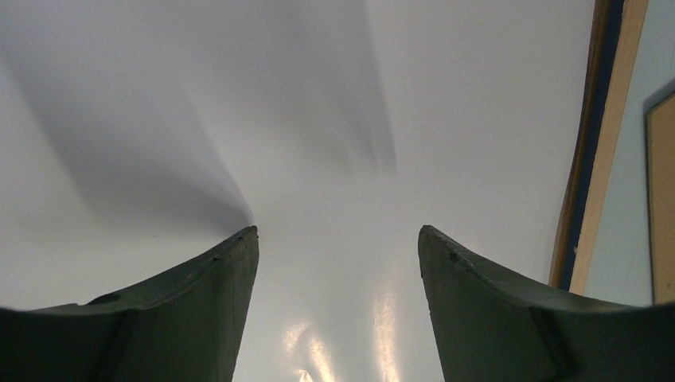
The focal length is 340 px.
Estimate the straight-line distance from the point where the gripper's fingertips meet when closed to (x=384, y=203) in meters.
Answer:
0.036

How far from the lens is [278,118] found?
14.1 centimetres

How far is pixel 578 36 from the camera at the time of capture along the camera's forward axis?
174 mm

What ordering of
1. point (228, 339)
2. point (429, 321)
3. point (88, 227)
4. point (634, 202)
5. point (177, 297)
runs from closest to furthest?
1. point (177, 297)
2. point (228, 339)
3. point (88, 227)
4. point (429, 321)
5. point (634, 202)

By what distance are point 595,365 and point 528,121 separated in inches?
6.28

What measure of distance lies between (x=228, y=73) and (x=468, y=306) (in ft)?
0.373

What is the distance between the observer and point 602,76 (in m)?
0.174

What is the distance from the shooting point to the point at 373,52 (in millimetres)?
143

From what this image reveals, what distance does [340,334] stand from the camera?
7.68 inches

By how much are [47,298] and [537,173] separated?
24.8 centimetres

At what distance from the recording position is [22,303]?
134mm

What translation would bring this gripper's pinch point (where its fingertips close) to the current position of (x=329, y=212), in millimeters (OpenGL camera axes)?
(-4, 9, -15)

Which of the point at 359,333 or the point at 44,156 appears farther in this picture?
the point at 359,333

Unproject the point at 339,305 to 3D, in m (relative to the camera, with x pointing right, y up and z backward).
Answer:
(0.000, -0.063, -0.187)

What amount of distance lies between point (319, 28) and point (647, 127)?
22.8cm

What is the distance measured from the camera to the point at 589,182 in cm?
19.6

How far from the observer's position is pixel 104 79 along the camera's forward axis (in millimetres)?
117

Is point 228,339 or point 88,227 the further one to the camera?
point 88,227

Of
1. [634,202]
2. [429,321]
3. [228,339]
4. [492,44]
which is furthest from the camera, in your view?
[634,202]

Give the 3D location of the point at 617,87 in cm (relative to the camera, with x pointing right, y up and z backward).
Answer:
(14.3, 5.4, -17.5)

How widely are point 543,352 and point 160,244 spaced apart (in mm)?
140

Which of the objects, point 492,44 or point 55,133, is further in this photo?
point 492,44

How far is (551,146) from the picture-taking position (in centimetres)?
19.5

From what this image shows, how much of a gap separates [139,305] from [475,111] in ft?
0.528

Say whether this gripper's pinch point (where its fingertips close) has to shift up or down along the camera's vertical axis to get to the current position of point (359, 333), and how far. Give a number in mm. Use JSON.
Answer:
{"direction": "down", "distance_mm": 64}

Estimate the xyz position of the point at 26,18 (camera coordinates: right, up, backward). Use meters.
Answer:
(-0.097, 0.053, -0.105)

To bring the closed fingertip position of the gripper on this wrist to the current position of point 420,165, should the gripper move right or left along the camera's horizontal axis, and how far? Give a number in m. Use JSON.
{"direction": "right", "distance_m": 0.042}
